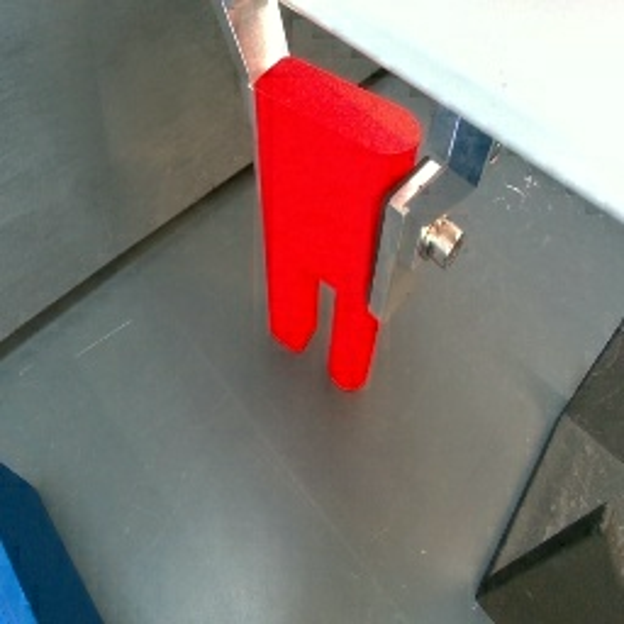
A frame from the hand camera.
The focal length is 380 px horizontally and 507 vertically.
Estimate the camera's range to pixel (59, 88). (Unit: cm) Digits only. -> 19.5
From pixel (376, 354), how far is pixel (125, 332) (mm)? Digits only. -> 130
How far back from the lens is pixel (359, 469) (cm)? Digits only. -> 16.7
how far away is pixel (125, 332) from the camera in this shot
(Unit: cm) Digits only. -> 19.9
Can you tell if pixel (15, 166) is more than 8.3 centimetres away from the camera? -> Yes.
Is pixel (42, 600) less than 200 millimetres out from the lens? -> Yes.
